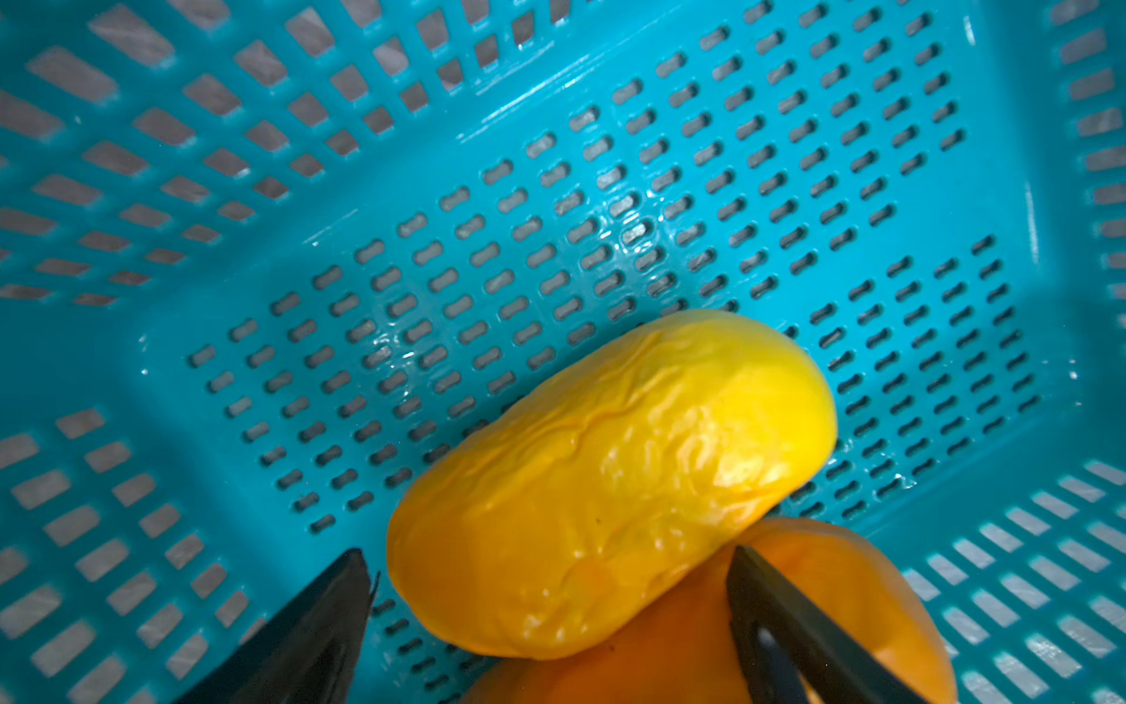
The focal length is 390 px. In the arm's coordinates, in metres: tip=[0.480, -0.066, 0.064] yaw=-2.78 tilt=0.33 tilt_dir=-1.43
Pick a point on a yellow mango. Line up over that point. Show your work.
Yellow mango: at (608, 482)
Where the gripper would land: (551, 568)
Gap right in the image ~ 0.012 m
Gap up in the image ~ 0.023 m
Image right, in the arm's axes = (cos(yaw), sin(yaw)) = (cos(-2.78), sin(-2.78)) = (-0.935, -0.354)
Image up, in the arm's axes = (-sin(yaw), cos(yaw)) = (0.354, -0.935)
Move = gap right * image right + gap up * image up = 0.012 * (-0.935, -0.354) + 0.023 * (0.354, -0.935) = (-0.003, -0.026) m
Goal = tip + move = (0.480, -0.066) + (-0.003, -0.026) = (0.477, -0.092) m
Distance to move = sqrt((-0.003)**2 + (-0.026)**2) = 0.026 m
Lined up already (within 0.02 m)? 0.026 >= 0.02, so no
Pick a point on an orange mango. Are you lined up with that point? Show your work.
Orange mango: at (687, 658)
Where the gripper would land: (551, 568)
Gap right in the image ~ 0.029 m
Gap up in the image ~ -0.012 m
Image right, in the arm's axes = (cos(yaw), sin(yaw)) = (cos(-2.78), sin(-2.78)) = (-0.935, -0.354)
Image up, in the arm's axes = (-sin(yaw), cos(yaw)) = (0.354, -0.935)
Move = gap right * image right + gap up * image up = 0.029 * (-0.935, -0.354) + (-0.012) * (0.354, -0.935) = (-0.031, 0.001) m
Goal = tip + move = (0.480, -0.066) + (-0.031, 0.001) = (0.449, -0.065) m
Distance to move = sqrt((-0.031)**2 + 0.001**2) = 0.031 m
Lined up (within 0.02 m)? 0.031 >= 0.02, so no
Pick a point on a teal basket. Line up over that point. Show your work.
Teal basket: at (549, 212)
Where the gripper would land: (551, 568)
Gap right in the image ~ 0.003 m
Gap up in the image ~ 0.084 m
Image right, in the arm's axes = (cos(yaw), sin(yaw)) = (cos(-2.78), sin(-2.78)) = (-0.935, -0.354)
Image up, in the arm's axes = (-sin(yaw), cos(yaw)) = (0.354, -0.935)
Move = gap right * image right + gap up * image up = 0.003 * (-0.935, -0.354) + 0.084 * (0.354, -0.935) = (0.027, -0.080) m
Goal = tip + move = (0.480, -0.066) + (0.027, -0.080) = (0.507, -0.146) m
Distance to move = sqrt(0.027**2 + (-0.080)**2) = 0.084 m
Lined up already (within 0.02 m)? 0.084 >= 0.02, so no
